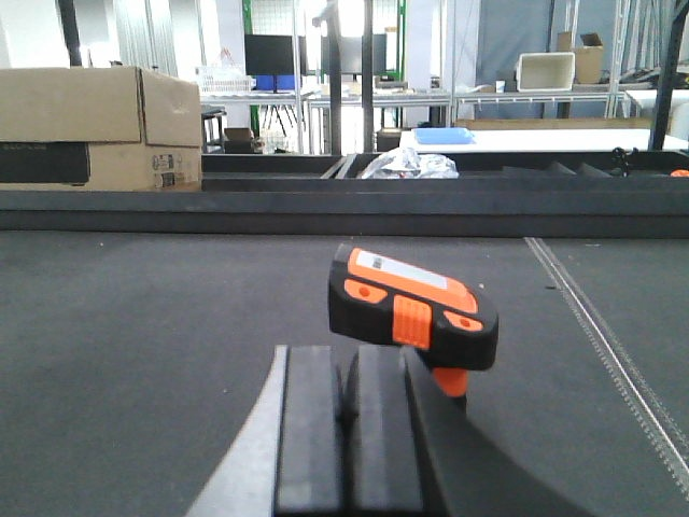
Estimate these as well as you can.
deeper object, pixel 474,157 vs pixel 391,291:
Pixel 474,157.
greater camera distance (pixel 343,217, pixel 152,386):
Pixel 343,217.
pixel 578,155 depth value:
186.4cm.
